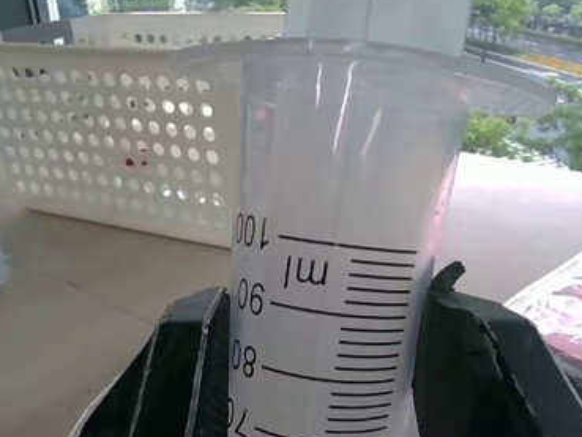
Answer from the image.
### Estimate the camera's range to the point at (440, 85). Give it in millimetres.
83 mm

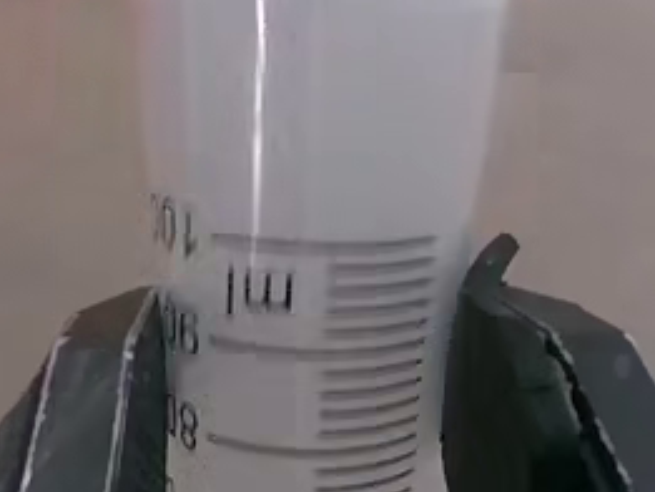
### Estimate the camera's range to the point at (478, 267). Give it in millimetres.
96 mm

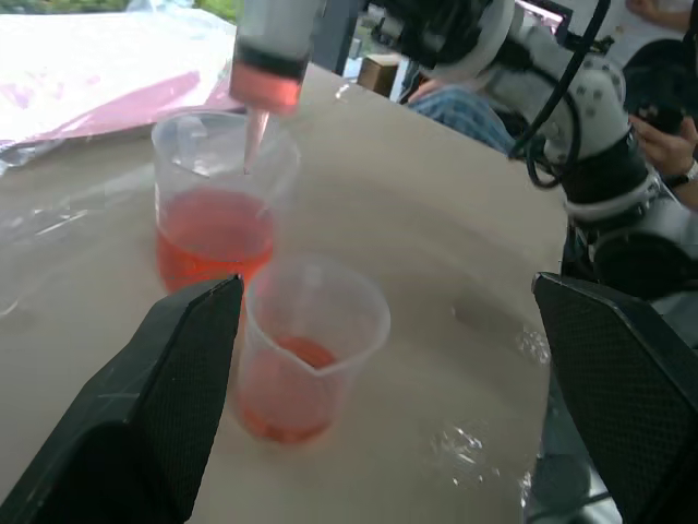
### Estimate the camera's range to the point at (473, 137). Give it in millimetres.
794 mm

